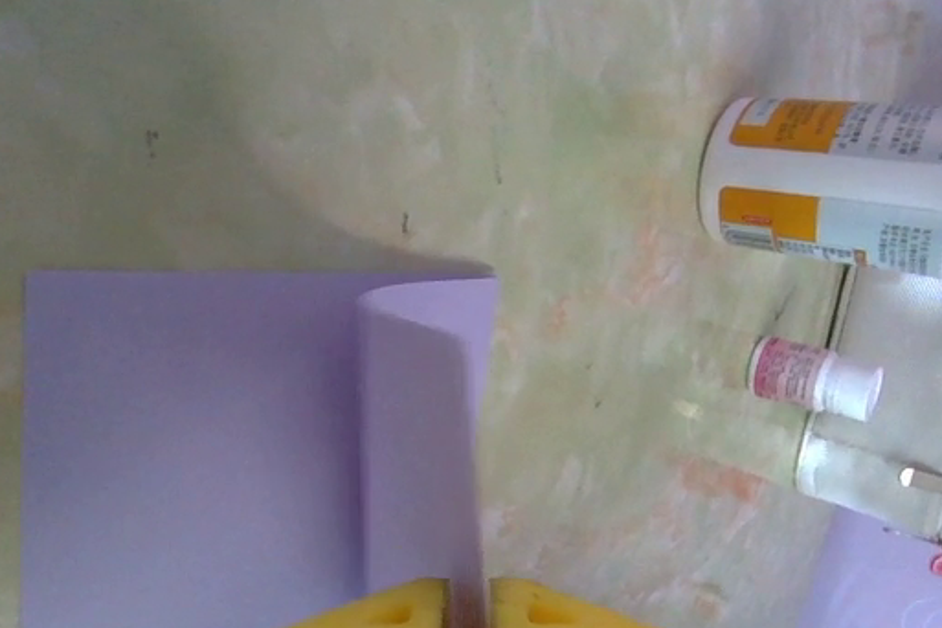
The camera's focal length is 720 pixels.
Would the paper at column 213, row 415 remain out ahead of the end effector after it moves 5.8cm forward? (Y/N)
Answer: N
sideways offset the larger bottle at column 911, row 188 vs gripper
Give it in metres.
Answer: About 0.124m right.
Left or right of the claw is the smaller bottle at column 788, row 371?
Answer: Right, judging by the image.
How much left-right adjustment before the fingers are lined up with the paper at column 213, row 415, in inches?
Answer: That's 1.6in left.
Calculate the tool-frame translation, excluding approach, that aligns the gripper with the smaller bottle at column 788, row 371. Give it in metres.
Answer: Move the gripper 0.142m right and 0.096m down.
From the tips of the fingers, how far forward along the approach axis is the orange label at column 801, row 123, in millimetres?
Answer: 162mm ahead.
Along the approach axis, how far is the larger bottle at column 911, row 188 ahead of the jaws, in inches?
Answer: About 5.2in, forward only.
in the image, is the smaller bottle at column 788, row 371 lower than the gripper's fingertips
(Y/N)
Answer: N.
